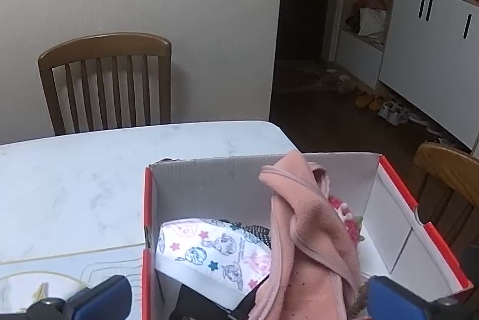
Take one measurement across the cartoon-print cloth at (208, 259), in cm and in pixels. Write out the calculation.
True span ≈ 6.8 cm
Opposite edges: (192, 289), (230, 223)
Span in the image = √((230 − 192)² + (289 − 223)²) = 76 px
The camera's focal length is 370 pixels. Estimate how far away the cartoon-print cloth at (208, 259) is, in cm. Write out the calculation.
Depth = focal length × true span / span in the image = 370 × 6.8 / 76 = 33.1 cm
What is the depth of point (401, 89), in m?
2.315
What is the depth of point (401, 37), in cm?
216.0
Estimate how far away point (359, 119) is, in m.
2.425
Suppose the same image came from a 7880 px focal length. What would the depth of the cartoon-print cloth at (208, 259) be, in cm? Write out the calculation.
Depth = focal length × true span / span in the image = 7880 × 6.8 / 76 = 705.1 cm
